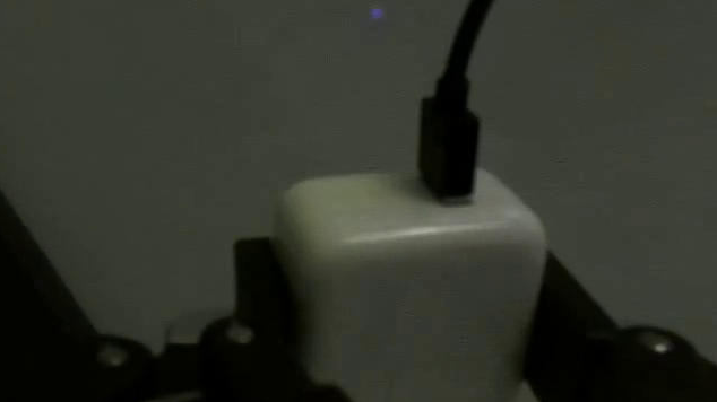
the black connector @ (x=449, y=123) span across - 1.0 centimeters.
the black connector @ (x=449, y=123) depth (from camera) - 14.4 centimeters.
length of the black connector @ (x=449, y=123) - 2.1 centimeters.
